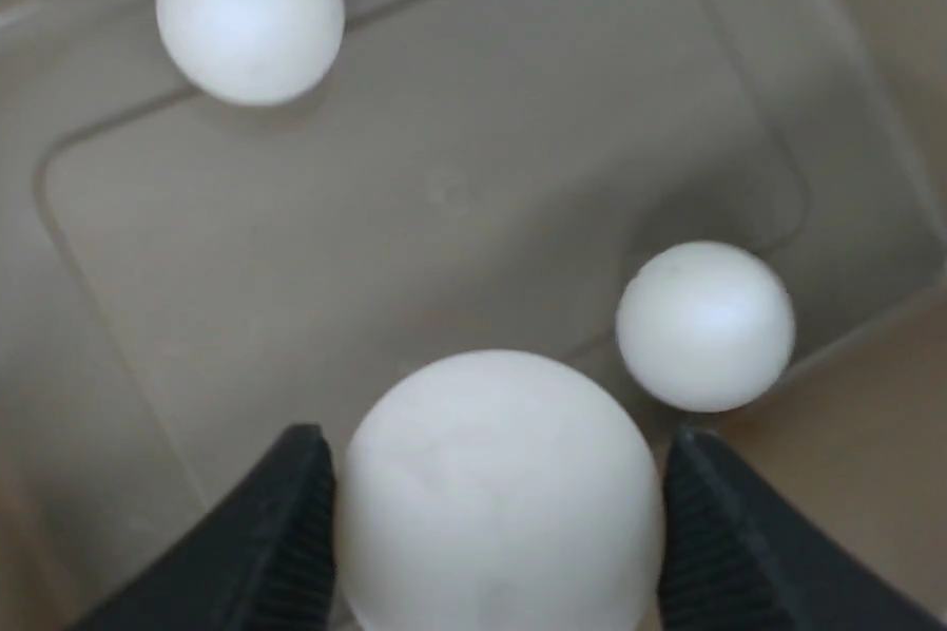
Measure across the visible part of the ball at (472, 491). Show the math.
Actual span ≈ 3.6 cm
Endpoints: (339, 491), (659, 491)
Span in the image = 659 − 339 = 320 px
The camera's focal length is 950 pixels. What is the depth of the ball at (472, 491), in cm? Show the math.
Depth = focal length × actual span ÷ span in the image = 950 × 3.6 ÷ 320 = 10.7 cm
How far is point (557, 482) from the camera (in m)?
0.102
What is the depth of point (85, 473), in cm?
20.7
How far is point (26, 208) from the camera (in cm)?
21.0
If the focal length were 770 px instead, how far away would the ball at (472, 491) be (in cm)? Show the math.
Depth = focal length × actual span ÷ span in the image = 770 × 3.6 ÷ 320 = 8.7 cm
